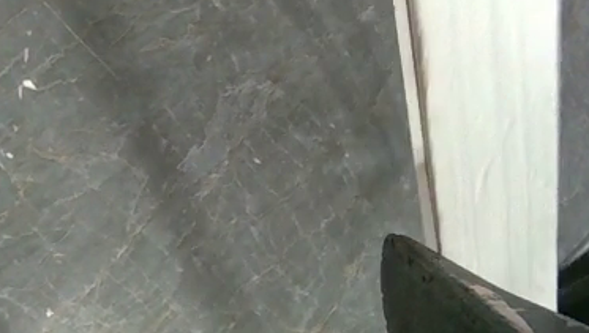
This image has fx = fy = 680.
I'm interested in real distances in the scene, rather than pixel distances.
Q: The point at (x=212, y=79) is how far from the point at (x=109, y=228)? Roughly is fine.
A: Around 12 cm.
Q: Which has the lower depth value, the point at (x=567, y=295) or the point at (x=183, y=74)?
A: The point at (x=567, y=295).
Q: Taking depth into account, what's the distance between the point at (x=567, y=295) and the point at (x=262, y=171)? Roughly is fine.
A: Around 31 cm.
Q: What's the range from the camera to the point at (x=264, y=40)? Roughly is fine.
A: Around 48 cm.
